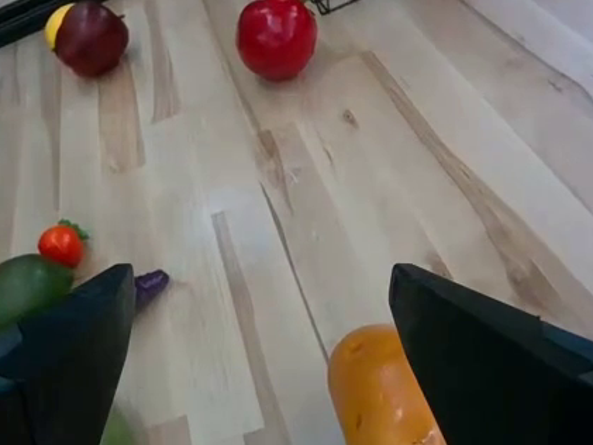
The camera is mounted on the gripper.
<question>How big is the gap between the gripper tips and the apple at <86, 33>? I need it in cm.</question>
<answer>About 43.8 centimeters</answer>
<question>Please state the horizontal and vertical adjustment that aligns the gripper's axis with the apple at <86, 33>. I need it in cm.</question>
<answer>Left 15.9 centimeters, then up 6.2 centimeters</answer>
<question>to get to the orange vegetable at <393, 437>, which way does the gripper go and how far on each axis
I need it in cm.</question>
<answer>Right 5.5 centimeters, then down 9.4 centimeters, then forward 4.4 centimeters</answer>
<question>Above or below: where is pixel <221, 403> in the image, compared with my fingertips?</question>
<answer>Below</answer>
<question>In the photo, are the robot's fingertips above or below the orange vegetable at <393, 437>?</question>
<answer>Above</answer>
